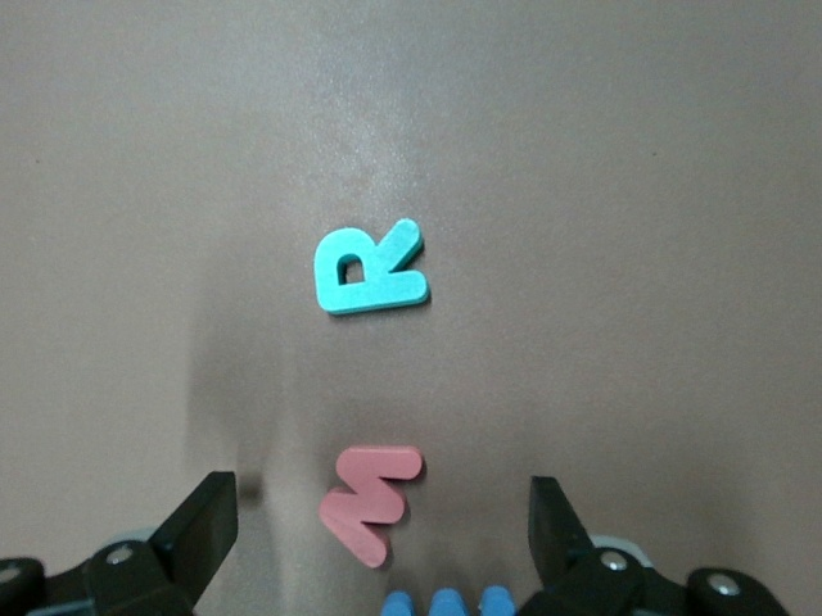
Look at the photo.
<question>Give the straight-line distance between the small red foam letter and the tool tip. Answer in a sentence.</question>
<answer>The separation between the fingertips and the small red foam letter measures 2.0 cm.</answer>
